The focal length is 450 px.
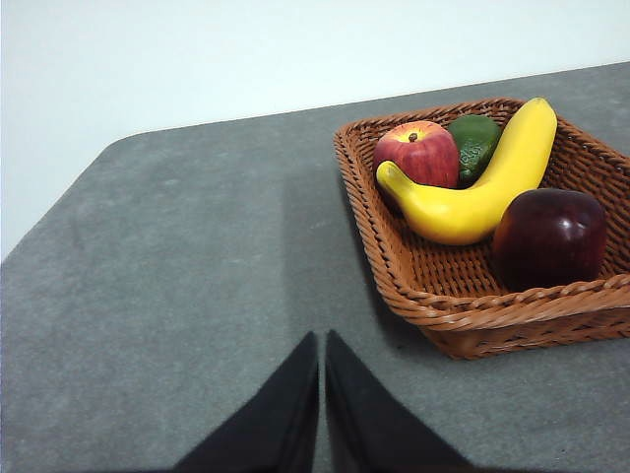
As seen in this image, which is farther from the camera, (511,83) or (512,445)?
(511,83)

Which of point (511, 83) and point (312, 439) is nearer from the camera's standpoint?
point (312, 439)

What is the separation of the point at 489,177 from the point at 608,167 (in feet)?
0.266

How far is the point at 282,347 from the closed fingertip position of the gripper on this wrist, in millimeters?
169

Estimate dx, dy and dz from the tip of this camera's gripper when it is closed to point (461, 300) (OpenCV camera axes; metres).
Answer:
(0.065, 0.000, 0.089)

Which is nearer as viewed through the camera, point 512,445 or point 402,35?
point 512,445

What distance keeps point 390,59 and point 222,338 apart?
21.12 inches

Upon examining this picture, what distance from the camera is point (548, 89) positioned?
64.9 centimetres

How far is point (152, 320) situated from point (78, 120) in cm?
49.0

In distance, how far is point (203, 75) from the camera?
660 mm

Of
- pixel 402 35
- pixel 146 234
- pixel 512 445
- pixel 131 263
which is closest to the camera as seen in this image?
pixel 512 445

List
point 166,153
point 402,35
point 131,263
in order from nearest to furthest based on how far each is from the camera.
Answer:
point 131,263, point 166,153, point 402,35

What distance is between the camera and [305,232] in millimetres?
398

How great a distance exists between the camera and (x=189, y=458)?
0.070 m

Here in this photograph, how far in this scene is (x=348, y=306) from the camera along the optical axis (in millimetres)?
308

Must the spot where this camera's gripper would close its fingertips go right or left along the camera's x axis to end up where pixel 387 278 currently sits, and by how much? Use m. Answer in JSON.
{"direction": "right", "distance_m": 0.033}

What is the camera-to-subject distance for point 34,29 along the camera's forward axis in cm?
60.5

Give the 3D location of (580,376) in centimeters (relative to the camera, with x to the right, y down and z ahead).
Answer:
(13.9, 7.5, 24.2)

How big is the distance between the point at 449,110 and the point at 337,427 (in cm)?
39.2

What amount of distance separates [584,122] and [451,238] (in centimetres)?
34.1

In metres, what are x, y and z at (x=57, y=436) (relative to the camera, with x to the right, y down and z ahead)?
(-0.147, 0.110, 0.248)

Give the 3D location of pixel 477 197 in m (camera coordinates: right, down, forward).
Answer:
(0.108, -0.028, 0.312)

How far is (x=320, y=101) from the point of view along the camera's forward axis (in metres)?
0.701

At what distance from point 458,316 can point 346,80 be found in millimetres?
556

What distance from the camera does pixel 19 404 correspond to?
27.0cm

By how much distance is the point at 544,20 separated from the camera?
0.676 metres

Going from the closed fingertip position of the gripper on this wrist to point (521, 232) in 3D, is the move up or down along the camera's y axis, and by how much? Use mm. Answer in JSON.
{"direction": "up", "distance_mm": 33}
